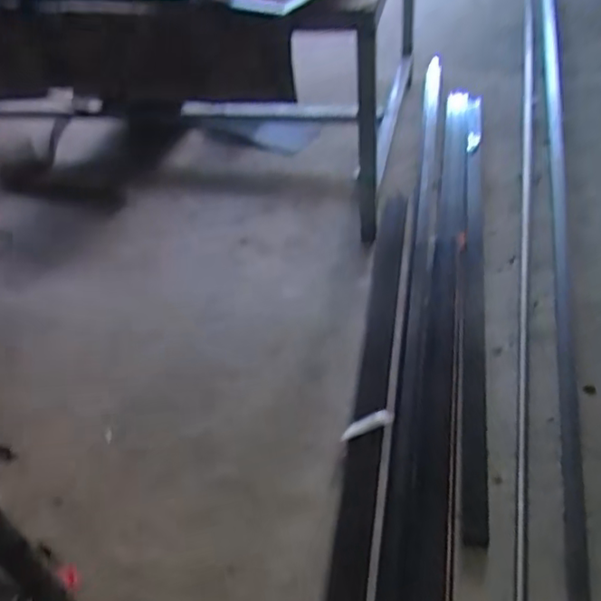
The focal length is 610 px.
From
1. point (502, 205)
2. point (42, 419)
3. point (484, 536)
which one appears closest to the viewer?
point (484, 536)

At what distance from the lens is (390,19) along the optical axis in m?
2.472

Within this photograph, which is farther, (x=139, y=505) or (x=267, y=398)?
(x=267, y=398)

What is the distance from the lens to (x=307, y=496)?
1353mm

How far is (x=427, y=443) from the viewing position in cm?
157.2

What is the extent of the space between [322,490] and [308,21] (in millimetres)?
1148

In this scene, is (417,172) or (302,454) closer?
(302,454)

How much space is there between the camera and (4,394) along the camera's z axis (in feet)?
5.428

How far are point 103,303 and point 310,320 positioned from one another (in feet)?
2.096

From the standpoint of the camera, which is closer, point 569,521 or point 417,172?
point 569,521

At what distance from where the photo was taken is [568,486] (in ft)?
4.495

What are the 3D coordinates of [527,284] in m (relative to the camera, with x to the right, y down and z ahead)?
(0.675, -0.047, 1.823)

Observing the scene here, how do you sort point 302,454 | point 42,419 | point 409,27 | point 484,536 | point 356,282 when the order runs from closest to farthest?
point 484,536
point 302,454
point 42,419
point 356,282
point 409,27

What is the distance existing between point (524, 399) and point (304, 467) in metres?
0.572

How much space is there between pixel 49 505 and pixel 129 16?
4.200ft

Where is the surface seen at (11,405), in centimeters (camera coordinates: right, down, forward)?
(-77.2, 28.2, 163.7)

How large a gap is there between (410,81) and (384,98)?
24.2 centimetres

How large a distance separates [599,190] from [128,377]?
170.8cm

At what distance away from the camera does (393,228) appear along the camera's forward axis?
6.662ft

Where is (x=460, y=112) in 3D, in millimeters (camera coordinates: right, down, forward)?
(651, -765, 2495)

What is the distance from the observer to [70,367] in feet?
5.580

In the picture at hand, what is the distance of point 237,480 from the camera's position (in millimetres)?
1406

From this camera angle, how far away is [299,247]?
2006 mm
